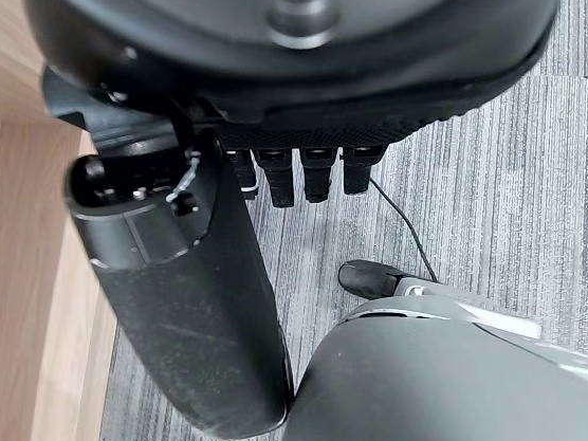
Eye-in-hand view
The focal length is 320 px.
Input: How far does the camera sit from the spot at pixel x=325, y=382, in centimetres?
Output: 9.4 cm
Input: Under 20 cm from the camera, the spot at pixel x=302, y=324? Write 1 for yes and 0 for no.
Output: 0
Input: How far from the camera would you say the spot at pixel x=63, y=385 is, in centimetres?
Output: 57.5 cm
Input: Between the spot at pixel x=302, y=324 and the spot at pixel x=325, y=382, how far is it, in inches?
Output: 19.7 in
